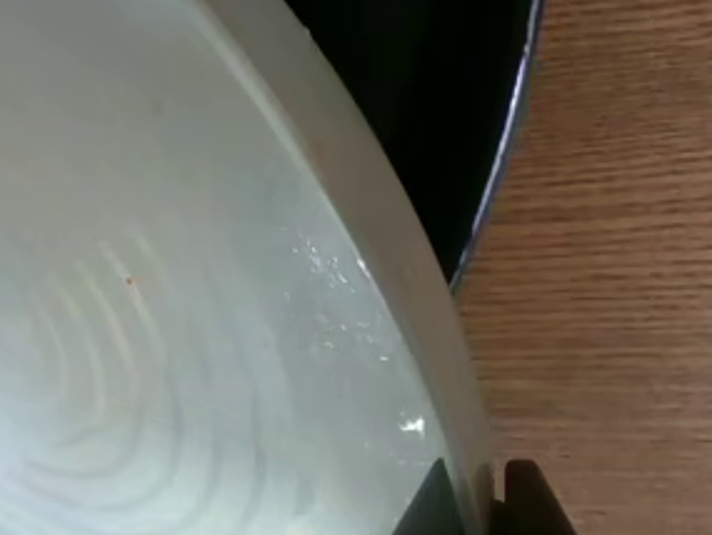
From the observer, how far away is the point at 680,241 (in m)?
0.140

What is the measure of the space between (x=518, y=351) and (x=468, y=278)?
0.058 ft

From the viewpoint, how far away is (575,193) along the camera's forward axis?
0.144 m

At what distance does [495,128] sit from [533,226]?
32 millimetres

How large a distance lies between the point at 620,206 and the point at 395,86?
0.151 feet

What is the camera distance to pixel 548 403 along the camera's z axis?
0.161 metres

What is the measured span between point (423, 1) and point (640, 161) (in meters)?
0.047

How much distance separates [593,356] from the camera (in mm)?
154

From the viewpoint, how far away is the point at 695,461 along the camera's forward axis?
154 millimetres

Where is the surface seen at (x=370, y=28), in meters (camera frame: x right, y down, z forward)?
(0.003, -0.043, 0.143)

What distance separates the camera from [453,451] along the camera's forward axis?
8.6cm

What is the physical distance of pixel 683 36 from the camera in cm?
12.8

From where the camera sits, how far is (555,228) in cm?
14.8

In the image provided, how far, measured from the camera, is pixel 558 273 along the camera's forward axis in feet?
0.495

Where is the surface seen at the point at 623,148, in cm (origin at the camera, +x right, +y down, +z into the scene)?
(4.8, -2.1, 13.8)

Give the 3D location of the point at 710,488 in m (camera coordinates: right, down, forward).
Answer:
(0.070, 0.044, 0.155)
